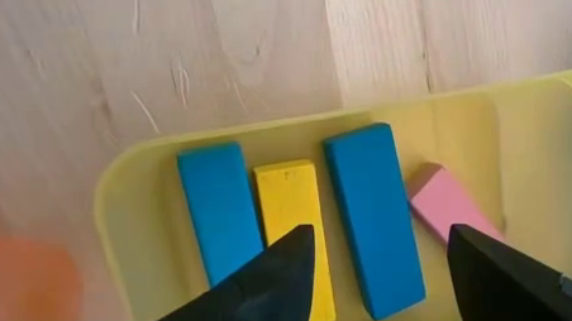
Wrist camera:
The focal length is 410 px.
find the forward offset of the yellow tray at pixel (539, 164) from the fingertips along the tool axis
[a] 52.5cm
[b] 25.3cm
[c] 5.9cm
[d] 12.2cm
d
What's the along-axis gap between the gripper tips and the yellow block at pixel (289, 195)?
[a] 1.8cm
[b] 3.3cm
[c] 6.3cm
c
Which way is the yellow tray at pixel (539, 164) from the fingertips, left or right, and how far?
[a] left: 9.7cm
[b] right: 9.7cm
b
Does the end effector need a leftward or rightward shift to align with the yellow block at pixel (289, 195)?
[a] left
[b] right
a
